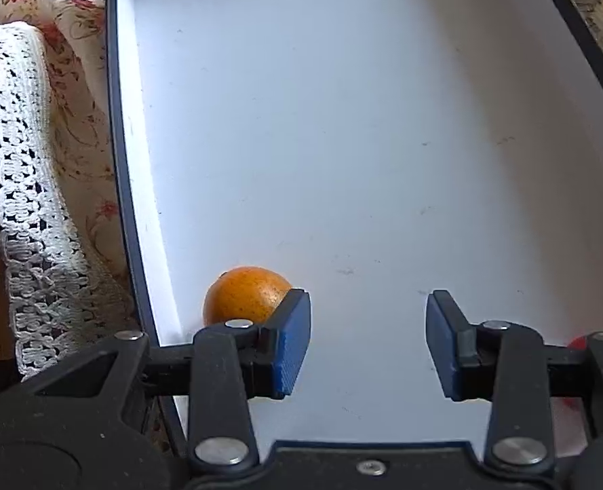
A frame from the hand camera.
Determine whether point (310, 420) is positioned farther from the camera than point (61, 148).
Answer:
nope
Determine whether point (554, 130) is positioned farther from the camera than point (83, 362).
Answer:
yep
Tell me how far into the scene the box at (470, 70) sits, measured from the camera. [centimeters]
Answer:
The box at (470, 70) appears at a camera distance of 22.1 cm.
